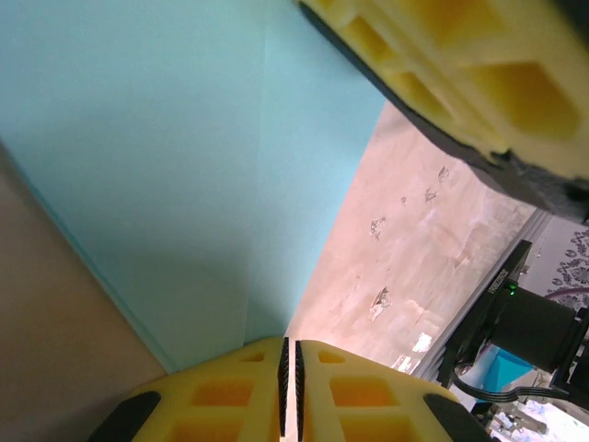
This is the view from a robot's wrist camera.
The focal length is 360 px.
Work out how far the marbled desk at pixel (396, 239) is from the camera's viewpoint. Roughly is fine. Along the camera's viewing axis, the marbled desk at pixel (396, 239) is 13 cm out.
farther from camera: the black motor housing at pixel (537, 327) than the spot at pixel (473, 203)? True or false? True
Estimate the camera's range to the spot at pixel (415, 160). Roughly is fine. In camera coordinates, the spot at pixel (415, 160) has a depth of 12 cm.
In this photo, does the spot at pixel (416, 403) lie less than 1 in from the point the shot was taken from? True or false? False
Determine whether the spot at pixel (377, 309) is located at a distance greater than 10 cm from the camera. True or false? True
